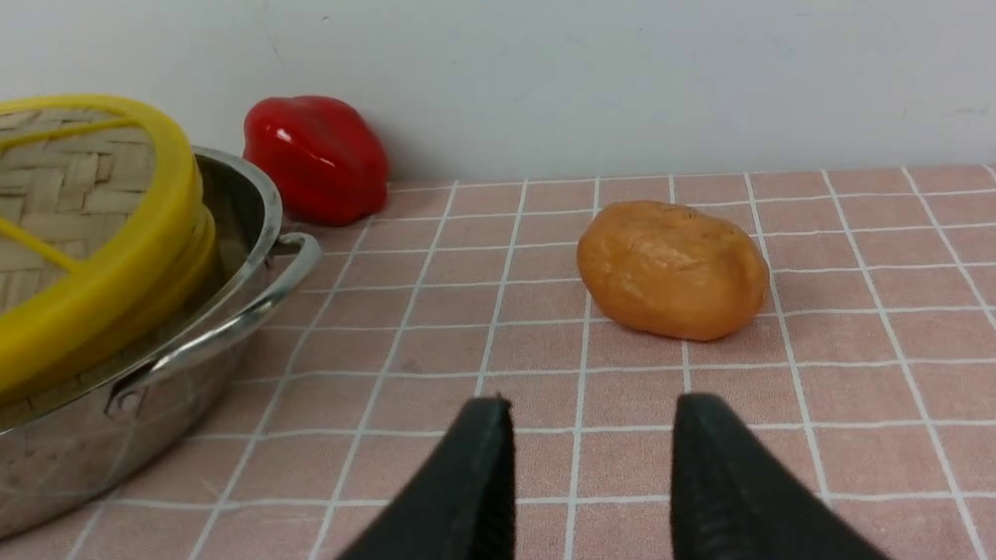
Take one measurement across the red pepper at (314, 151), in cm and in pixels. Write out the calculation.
Actual size ≈ 8.6 cm
Endpoints: (273, 98), (366, 216)
Apparent size = √((366 − 273)² + (216 − 98)²) = 150 px
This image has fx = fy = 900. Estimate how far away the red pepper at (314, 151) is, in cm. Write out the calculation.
Distance from the camera = focal length × actual size / apparent size = 900 × 8.6 / 150 = 51.6 cm
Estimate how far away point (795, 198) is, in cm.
51.6
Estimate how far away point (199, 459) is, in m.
0.37
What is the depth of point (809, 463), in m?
0.34
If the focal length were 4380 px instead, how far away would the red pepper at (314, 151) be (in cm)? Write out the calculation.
Distance from the camera = focal length × actual size / apparent size = 4380 × 8.6 / 150 = 251.1 cm
